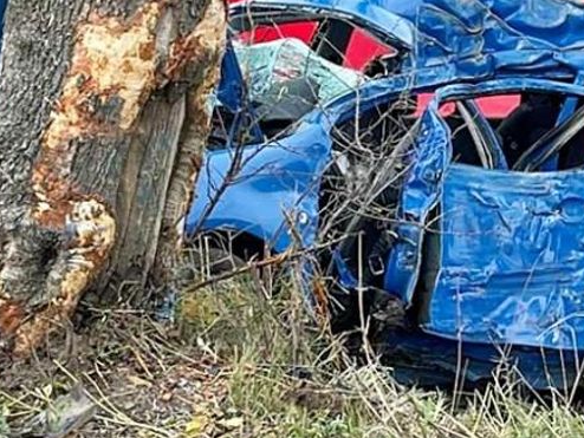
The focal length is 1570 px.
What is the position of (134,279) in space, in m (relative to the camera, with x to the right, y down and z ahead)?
(-0.54, 0.21, 5.41)

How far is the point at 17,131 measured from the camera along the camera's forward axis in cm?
522

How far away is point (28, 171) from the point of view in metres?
5.20

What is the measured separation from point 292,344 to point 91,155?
931 mm

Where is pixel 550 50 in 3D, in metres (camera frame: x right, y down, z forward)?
(1.12, -0.73, 6.73)

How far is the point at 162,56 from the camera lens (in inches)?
204

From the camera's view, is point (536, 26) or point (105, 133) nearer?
point (105, 133)

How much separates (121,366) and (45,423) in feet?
1.24

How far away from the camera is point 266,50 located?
704 cm

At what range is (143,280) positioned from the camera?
5.44m

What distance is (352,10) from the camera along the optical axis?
267 inches

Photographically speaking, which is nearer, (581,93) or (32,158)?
(32,158)

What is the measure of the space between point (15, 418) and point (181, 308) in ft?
2.72

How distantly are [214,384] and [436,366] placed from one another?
142cm

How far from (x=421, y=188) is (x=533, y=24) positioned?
4.27ft

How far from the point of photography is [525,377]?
611 centimetres

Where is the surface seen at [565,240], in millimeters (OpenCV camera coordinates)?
(1065, 83, 6068)

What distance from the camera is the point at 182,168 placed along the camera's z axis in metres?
5.51

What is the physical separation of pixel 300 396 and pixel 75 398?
28.1 inches

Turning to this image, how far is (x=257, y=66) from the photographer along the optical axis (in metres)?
6.99

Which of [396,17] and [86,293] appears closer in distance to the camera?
[86,293]
